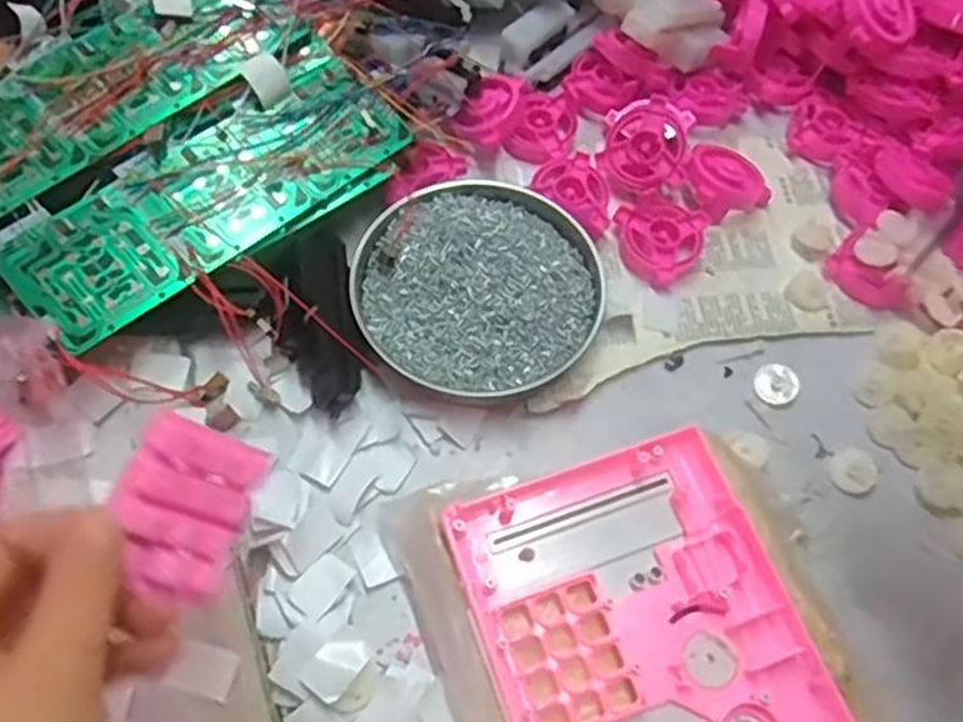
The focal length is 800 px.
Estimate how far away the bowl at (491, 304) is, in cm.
44.7
